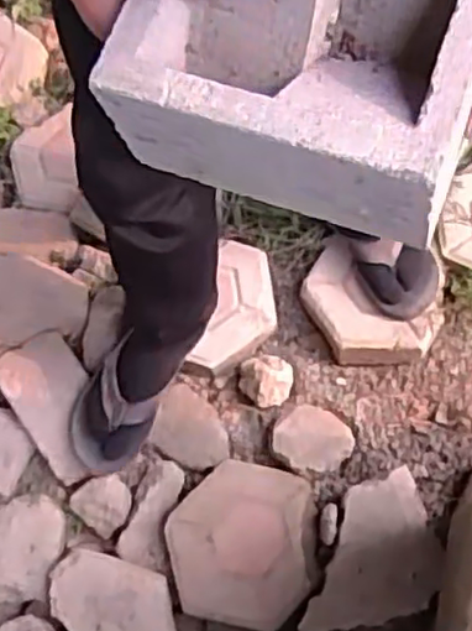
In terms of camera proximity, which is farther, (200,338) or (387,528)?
(200,338)

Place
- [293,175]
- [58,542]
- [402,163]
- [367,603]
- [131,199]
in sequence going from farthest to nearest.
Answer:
[58,542] → [367,603] → [131,199] → [293,175] → [402,163]

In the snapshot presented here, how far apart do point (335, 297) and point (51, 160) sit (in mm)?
542

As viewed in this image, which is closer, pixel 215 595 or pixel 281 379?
pixel 215 595

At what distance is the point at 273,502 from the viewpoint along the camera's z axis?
3.411 feet

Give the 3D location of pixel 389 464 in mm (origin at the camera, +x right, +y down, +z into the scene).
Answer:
(213, 205, 1064)

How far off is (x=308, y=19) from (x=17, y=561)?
841mm

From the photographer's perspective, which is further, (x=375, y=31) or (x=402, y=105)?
(x=375, y=31)

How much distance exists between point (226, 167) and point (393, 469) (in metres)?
0.685

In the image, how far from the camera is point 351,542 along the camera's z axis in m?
0.998

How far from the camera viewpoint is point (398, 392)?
3.638 feet

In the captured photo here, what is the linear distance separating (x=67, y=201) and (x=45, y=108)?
22.0 centimetres

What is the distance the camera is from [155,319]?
1.022 m

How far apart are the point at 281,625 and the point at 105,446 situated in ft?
1.065

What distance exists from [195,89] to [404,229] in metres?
0.145

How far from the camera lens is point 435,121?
0.397 m

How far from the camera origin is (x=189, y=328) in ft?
3.395

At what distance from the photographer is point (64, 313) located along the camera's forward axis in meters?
1.216

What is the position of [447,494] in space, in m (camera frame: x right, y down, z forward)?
(0.290, 0.245, 1.048)

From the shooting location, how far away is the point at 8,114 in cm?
139.2

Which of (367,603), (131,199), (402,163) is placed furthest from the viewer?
(367,603)

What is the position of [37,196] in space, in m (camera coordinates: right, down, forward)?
(-0.315, -0.192, 1.312)

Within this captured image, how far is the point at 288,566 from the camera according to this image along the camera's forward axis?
999mm
